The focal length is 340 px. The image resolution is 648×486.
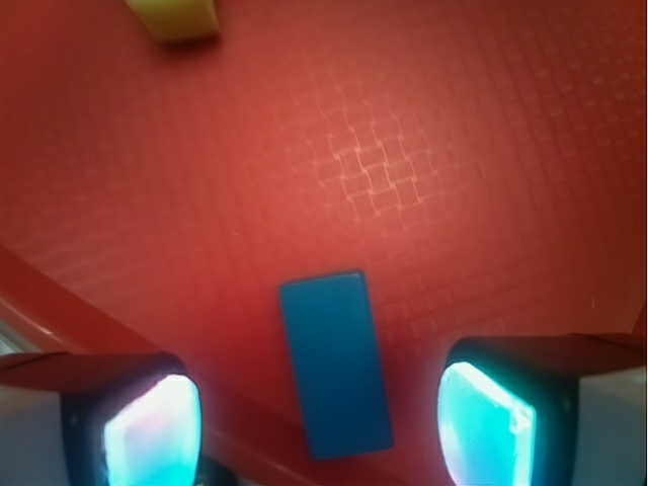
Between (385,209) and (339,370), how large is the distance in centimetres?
6.0

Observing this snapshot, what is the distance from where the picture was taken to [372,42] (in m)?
0.126

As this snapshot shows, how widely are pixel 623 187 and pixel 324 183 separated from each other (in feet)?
0.391

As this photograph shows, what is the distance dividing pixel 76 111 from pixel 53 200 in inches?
1.52

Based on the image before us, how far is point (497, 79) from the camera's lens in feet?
0.405

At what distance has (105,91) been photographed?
132mm

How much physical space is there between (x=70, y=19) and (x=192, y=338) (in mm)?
149

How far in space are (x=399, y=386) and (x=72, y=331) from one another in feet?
0.409

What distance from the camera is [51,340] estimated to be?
0.115 m

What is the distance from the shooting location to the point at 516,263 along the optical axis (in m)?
0.123

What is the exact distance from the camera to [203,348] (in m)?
0.129

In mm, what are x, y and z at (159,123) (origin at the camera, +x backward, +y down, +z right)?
(-130, -50, -59)

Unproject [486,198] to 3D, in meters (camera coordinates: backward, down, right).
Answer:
(-0.123, -0.018, 0.067)

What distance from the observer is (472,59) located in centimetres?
12.4

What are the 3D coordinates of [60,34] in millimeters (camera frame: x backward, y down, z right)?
(-133, -94, -109)

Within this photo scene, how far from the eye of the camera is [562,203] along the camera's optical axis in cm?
12.2

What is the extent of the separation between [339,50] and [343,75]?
0.034 feet

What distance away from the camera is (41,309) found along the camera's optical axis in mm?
121
